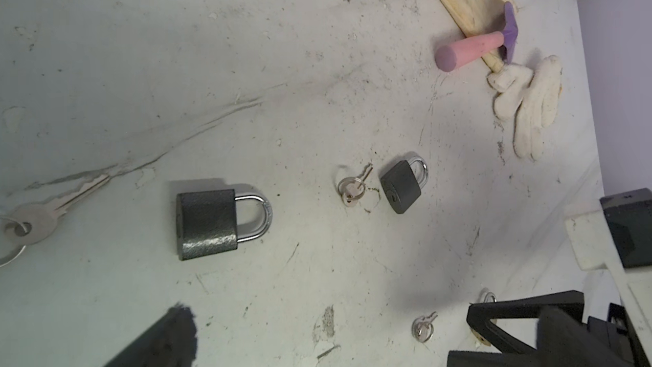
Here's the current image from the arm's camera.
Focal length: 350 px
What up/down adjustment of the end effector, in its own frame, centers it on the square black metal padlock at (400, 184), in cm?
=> Down: 7 cm
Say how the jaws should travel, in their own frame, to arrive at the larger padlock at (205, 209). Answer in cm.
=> Left: 8 cm; down: 3 cm; forward: 9 cm
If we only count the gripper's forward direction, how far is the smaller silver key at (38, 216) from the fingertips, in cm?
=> 6 cm
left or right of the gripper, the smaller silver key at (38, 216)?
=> Left
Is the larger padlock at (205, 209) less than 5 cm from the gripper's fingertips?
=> No
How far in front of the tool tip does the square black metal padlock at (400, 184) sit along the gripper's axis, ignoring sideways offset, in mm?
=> 169 mm
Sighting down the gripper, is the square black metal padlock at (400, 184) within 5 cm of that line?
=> No
